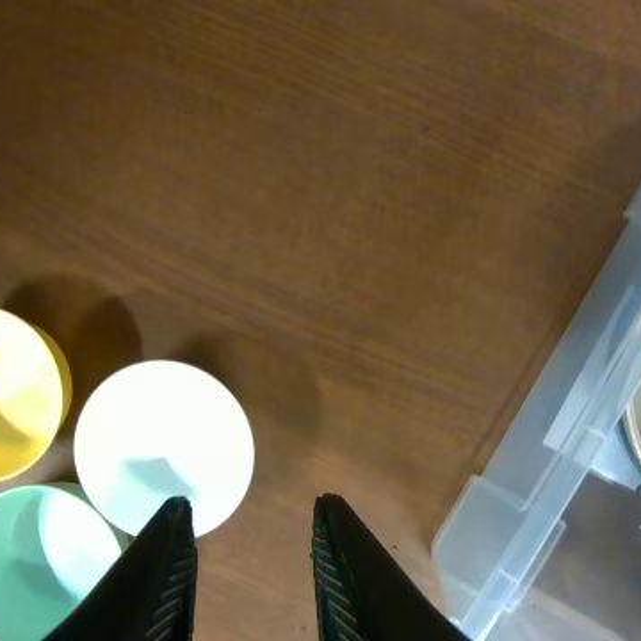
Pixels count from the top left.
Which way in the onboard image, up or down, gets the tool pointing at the container located at 568,559? -> down
Give the lateral move that would center the gripper on the white dish located at 164,442. No need to be exact. -> left by 0.07 meters
Along the line the hand is pointing, how far ahead of the fingertips does the container located at 568,559 lie? No need to be exact. -> about 0.22 meters
How far does the hand have to reach forward to get level with the white dish located at 164,442? No need to be exact. -> about 0.27 meters
Find the left/right offset of the container located at 568,559 relative to the tips of the gripper. No need to be exact. -> right by 0.22 meters
